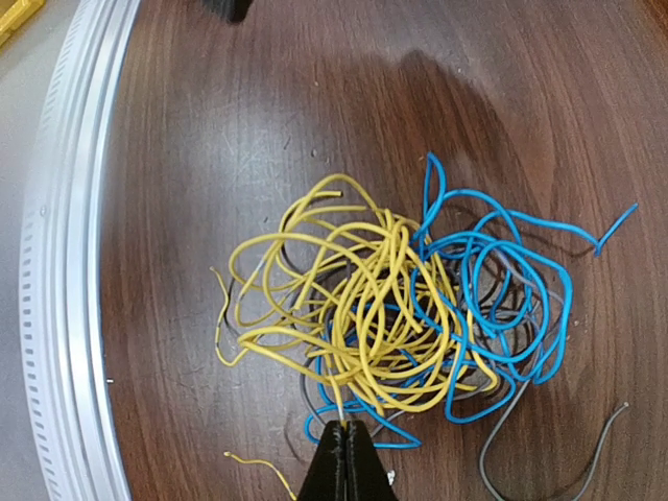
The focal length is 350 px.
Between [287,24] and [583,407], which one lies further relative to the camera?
[287,24]

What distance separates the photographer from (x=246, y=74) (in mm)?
196

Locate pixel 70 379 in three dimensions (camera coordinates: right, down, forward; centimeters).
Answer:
(-20.1, 9.8, 19.9)

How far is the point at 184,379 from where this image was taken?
0.578 feet

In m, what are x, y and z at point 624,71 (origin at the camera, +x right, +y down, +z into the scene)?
(0.166, -0.103, 0.141)

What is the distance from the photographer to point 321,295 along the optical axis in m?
0.164

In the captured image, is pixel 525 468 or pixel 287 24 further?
pixel 287 24

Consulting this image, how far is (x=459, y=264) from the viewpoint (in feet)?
0.477

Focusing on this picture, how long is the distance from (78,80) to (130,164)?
6.05 inches

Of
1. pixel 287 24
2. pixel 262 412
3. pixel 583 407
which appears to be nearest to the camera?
pixel 583 407

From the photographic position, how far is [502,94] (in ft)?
0.515

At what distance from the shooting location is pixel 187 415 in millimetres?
173

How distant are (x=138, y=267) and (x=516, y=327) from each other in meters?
0.210

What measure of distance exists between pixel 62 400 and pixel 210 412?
0.151m

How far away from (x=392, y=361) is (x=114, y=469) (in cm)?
21.5

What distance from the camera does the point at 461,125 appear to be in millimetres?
160

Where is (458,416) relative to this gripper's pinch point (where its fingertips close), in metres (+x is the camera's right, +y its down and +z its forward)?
(0.052, 0.022, 0.049)

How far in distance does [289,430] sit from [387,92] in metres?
0.179

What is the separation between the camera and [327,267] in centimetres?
16.4

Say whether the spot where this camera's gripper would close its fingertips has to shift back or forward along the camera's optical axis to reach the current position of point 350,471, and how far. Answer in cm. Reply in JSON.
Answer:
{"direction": "back", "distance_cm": 2.7}

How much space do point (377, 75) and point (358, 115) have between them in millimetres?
27

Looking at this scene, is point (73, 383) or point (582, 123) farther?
point (73, 383)

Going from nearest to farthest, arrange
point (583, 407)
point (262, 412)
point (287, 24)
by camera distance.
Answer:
point (583, 407) < point (262, 412) < point (287, 24)

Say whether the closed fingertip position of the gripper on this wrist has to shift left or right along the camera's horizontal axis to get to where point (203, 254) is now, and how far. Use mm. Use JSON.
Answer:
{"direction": "left", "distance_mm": 76}

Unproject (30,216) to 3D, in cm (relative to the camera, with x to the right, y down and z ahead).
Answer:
(-28.1, -2.9, 23.6)

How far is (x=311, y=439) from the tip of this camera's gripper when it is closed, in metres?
0.076

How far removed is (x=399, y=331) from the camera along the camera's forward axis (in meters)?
0.144
